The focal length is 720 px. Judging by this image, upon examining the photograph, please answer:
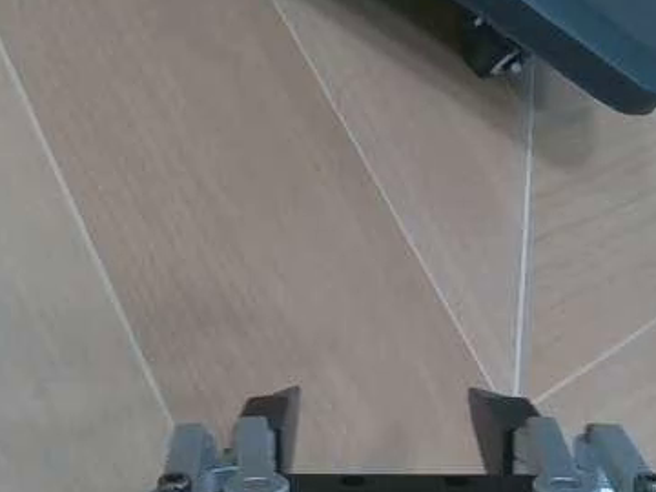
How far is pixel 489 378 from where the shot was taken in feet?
1.048

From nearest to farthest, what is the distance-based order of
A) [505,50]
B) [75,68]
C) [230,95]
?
1. [75,68]
2. [230,95]
3. [505,50]

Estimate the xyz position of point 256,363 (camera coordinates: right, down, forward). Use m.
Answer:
(-0.027, 0.044, 0.268)

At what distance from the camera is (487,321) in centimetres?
33.4

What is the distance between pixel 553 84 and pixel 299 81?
200 mm

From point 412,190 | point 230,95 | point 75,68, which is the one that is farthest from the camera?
point 412,190

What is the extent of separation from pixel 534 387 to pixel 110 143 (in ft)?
0.709

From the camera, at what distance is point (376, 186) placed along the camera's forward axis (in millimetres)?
340

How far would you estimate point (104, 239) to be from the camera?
0.261 m

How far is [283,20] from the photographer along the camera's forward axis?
36.0 cm

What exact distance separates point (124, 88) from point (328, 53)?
4.51 inches

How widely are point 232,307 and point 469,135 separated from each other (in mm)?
185

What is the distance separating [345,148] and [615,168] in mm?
207

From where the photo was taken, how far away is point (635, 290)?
0.401m

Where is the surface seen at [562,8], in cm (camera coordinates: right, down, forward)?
(11.1, -11.3, 33.4)

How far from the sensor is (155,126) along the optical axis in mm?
294

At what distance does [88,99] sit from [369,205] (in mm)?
129

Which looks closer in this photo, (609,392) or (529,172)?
(609,392)

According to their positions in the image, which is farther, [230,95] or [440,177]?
[440,177]

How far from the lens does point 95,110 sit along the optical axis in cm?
28.3

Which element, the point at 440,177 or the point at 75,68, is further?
the point at 440,177

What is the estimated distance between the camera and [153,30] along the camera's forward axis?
31.6cm

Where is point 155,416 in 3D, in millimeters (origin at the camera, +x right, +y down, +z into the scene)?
(-58, 57, 241)
